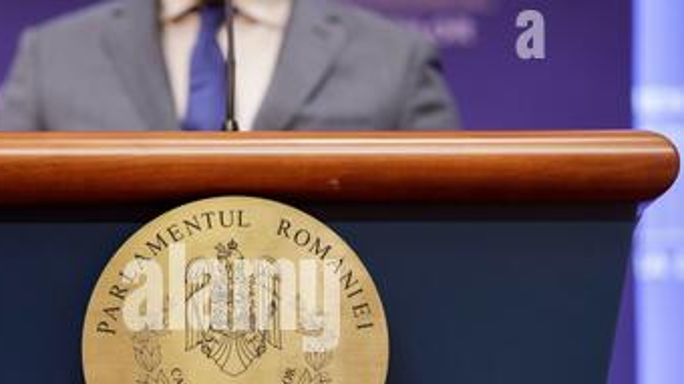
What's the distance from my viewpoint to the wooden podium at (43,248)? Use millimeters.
1408 millimeters from the camera.
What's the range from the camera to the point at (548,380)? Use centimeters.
I'd estimate 140.7 centimeters.
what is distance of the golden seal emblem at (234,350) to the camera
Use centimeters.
137.6 centimeters.
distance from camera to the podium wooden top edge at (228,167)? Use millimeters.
Roughly 1389 millimeters from the viewpoint.
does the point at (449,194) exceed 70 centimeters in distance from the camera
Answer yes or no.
yes
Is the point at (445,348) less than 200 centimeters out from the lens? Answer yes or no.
yes
